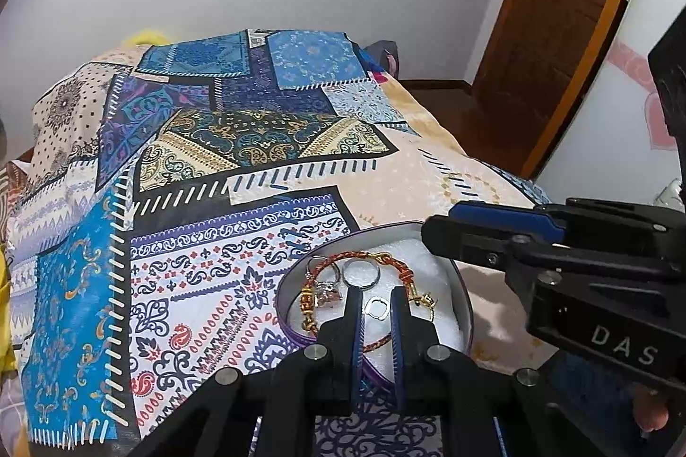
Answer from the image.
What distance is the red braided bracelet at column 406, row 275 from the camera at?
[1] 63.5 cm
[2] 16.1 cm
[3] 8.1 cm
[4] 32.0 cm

2

